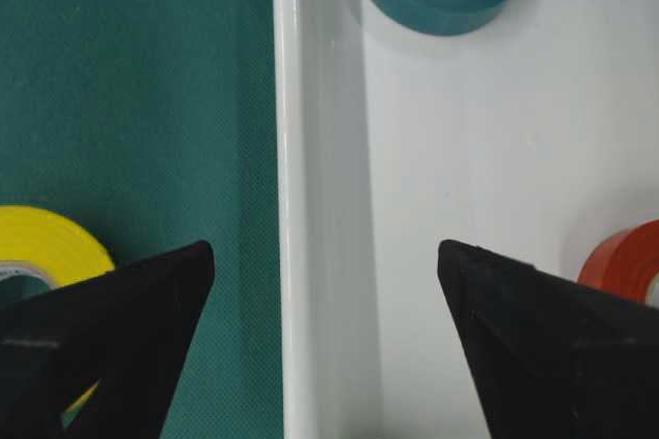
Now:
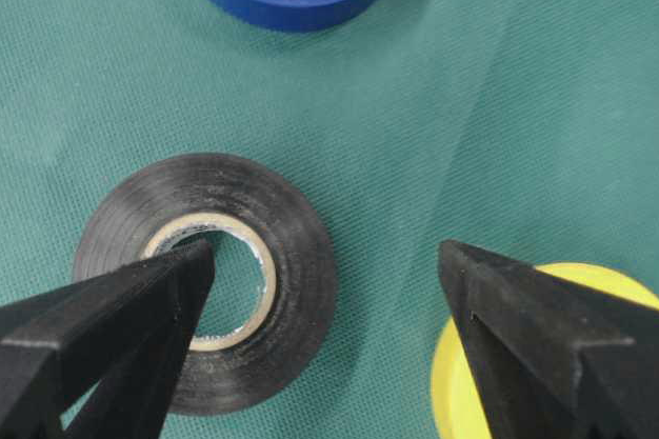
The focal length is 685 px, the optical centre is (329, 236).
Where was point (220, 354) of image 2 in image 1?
out of view
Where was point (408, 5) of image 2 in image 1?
out of view
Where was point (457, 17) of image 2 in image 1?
out of view
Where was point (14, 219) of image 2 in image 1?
out of view
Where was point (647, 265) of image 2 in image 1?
[84, 191]
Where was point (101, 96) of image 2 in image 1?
out of view
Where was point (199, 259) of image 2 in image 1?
on the gripper
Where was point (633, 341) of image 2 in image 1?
on the gripper
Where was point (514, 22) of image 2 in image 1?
out of view
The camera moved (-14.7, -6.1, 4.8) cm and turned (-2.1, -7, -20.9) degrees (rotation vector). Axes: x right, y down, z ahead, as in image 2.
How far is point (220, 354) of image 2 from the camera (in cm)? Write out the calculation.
Same point in image 1: out of view, so can't triangulate
Depth ~ 18.0 cm
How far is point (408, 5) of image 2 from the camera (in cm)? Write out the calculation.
Same point in image 1: out of view, so can't triangulate
Depth ~ 21.8 cm
